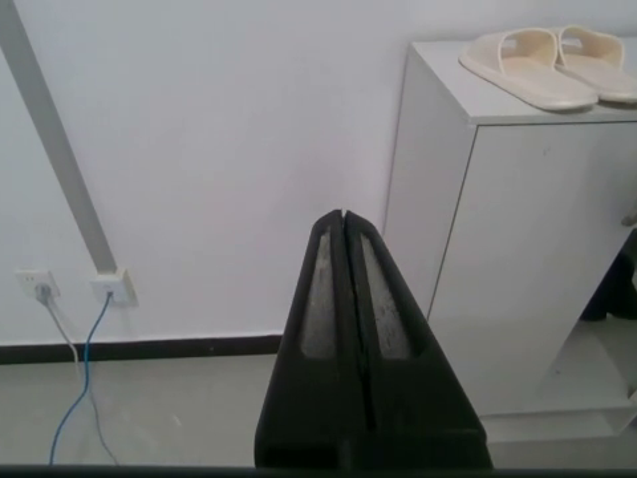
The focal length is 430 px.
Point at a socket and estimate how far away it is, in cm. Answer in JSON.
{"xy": [110, 283], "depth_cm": 73.8}
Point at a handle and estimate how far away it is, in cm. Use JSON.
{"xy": [635, 217], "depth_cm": 45.3}
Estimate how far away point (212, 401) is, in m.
0.842
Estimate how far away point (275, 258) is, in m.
0.758
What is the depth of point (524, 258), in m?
0.487
